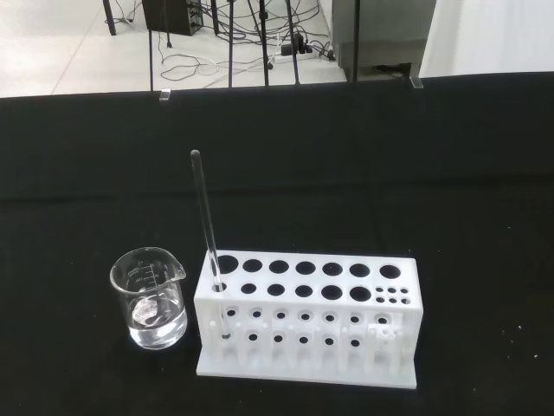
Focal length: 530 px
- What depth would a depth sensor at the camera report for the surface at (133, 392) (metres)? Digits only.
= 0.556
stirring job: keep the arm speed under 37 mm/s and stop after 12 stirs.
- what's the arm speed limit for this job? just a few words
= under 37 mm/s
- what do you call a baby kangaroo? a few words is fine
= a joey
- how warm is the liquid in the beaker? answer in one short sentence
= i can't tell its temperature from a photo.
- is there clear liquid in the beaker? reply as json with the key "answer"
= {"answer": "yes"}
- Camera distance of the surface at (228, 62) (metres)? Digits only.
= 2.720
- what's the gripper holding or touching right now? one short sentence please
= no gripper is visible in the photo, and nothing is seen being held or touched.
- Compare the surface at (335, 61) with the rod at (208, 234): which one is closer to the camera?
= rod at (208, 234)
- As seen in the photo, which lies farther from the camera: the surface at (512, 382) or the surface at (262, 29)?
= surface at (262, 29)
